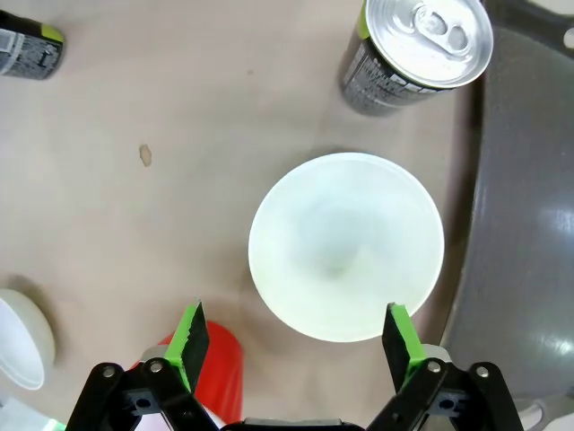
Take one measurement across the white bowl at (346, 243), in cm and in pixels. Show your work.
Actual size ≈ 11.4 cm
Edge pixels: (262, 299), (427, 194)
Size in pixels = sqrt((427 - 262)^2 + (299 - 194)^2) = 196 px
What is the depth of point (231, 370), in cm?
21.0
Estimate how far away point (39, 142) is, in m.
0.230
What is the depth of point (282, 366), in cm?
25.6
